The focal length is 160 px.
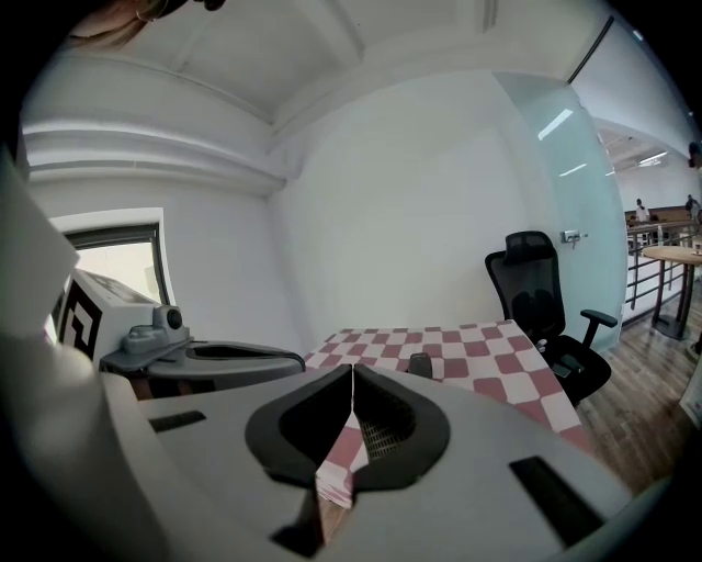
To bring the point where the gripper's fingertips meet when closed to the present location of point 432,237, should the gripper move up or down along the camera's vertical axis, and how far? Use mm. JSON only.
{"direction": "up", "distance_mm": 354}

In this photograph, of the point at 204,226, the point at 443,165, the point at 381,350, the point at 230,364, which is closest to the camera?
the point at 230,364

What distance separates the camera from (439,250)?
1057mm

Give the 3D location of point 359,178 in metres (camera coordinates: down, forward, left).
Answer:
(-0.803, 1.171, -0.053)

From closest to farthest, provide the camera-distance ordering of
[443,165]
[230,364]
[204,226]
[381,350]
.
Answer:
[230,364] < [381,350] < [443,165] < [204,226]

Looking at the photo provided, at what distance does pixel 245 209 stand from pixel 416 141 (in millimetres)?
1588

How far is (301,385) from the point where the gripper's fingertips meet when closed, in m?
0.039

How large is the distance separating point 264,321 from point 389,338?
1240 millimetres

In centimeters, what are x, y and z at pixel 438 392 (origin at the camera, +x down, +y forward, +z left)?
(5.0, 6.2, -3.9)

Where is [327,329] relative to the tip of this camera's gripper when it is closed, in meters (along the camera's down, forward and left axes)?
(0.421, 1.466, 0.237)

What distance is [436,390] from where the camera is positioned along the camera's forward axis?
0.210 ft

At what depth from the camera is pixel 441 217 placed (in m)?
1.008

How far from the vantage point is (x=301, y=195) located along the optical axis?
1415mm

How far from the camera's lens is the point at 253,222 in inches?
57.20

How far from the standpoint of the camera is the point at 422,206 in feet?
3.416

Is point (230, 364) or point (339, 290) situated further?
point (339, 290)

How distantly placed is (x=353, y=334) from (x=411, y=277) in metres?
0.647

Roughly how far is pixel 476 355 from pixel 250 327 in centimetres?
153.0

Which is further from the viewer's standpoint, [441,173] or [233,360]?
[441,173]

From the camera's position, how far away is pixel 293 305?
67.18 inches

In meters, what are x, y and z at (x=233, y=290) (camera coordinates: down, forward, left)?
(0.074, 1.188, 0.978)

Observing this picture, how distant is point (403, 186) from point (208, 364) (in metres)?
1.307

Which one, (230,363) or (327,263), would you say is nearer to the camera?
(230,363)

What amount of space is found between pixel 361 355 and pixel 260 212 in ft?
5.565

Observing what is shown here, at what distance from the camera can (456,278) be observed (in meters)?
1.038

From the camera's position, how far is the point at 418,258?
112.5 cm

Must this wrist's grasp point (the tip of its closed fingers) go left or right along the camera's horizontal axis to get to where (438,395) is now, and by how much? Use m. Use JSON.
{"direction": "right", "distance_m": 0.044}
